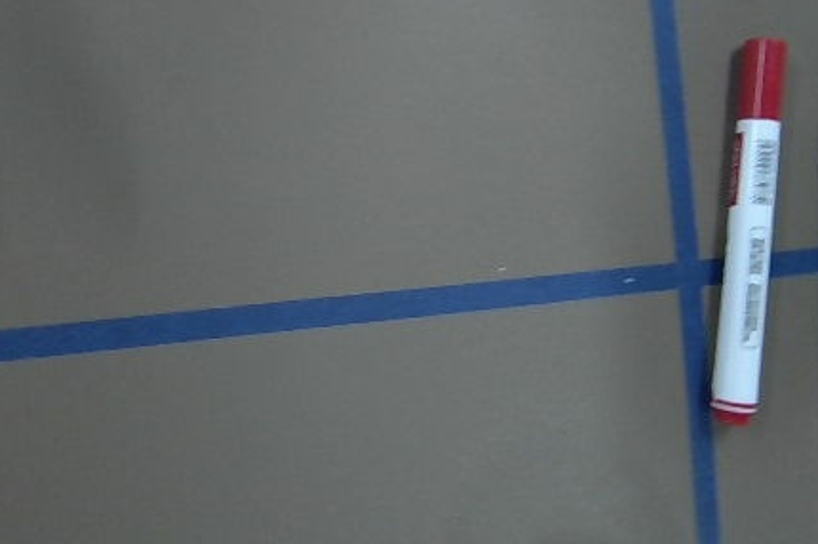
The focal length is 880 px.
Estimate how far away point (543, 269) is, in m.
0.319
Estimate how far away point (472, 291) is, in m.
0.313
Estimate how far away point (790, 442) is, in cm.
34.2
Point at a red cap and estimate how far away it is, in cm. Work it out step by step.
Pixel: (765, 54)
Edge pixels: (760, 116), (766, 38)
Size in pixels = sqrt((766 - 760)^2 + (116 - 38)^2) = 78 px
Actual size: about 2.9 cm
Depth = focal length * actual size / size in pixels = 880 * 2.9 / 78 = 32.7 cm
